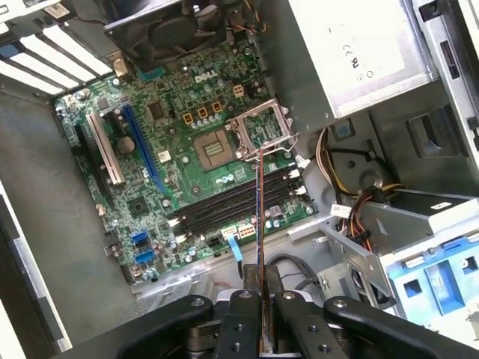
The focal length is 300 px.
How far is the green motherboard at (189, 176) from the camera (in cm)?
36.0
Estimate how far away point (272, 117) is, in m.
0.351
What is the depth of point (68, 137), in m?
0.352
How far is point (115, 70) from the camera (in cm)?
34.6
